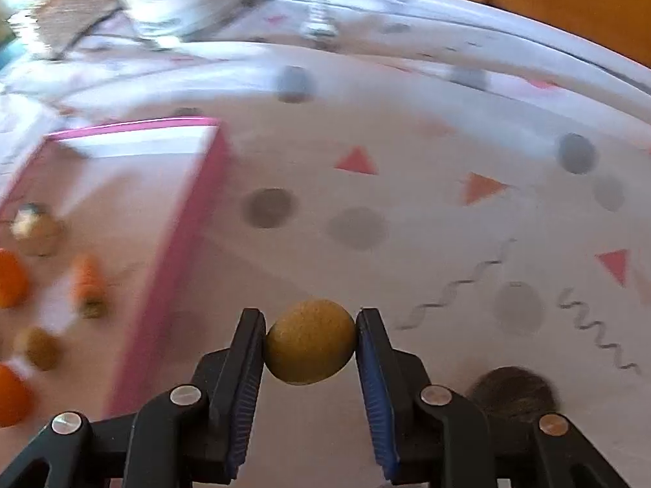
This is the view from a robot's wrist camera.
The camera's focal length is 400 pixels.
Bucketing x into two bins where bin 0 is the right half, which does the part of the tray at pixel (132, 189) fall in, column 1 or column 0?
column 1
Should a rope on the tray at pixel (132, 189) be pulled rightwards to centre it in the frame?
yes
